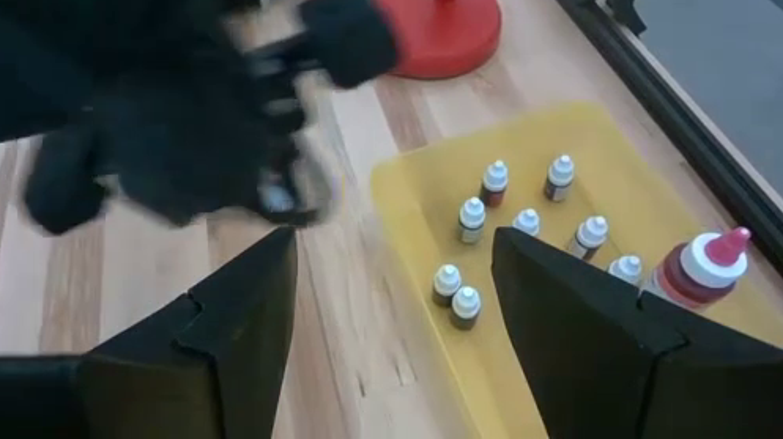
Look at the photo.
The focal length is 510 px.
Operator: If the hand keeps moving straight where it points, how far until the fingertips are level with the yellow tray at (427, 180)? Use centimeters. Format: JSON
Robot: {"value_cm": 30.4}
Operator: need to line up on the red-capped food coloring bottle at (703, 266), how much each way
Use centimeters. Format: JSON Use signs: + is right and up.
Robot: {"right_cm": 18.6, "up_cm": -9.8}
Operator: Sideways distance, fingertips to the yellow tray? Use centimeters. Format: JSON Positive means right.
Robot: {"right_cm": 5.7}
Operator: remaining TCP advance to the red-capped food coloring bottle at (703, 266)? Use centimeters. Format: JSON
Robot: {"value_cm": 14.6}
